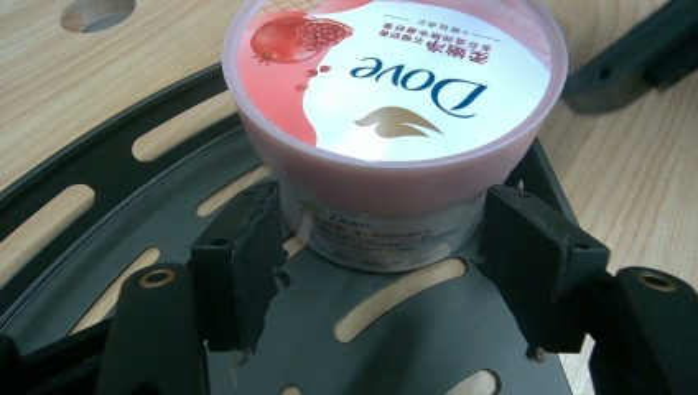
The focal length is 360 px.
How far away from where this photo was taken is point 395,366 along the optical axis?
0.401 feet

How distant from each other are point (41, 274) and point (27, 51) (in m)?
0.169

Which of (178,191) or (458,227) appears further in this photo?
(178,191)

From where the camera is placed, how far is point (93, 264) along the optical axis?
14.3cm

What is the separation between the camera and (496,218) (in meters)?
0.085

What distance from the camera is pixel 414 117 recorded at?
0.074 meters

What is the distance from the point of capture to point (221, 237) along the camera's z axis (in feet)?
0.231

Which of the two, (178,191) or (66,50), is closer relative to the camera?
(178,191)

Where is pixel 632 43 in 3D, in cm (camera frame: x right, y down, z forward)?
(7.4, -4.0, 9.2)

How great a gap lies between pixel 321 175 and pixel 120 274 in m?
0.114

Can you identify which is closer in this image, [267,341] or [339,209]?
[339,209]

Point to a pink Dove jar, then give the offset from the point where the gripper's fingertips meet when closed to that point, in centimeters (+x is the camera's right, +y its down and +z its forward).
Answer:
(395, 84), offset (0.1, -3.2, -3.4)

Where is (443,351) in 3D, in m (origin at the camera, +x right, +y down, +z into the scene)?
(0.033, 0.054, 0.124)

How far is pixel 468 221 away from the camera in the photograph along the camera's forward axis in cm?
10.3

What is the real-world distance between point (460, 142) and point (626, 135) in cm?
15.7

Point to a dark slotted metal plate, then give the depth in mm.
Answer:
(124, 165), 145 mm

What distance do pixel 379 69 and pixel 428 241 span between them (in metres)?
0.047

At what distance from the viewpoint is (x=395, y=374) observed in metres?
0.121

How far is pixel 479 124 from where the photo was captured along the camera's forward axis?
0.074m
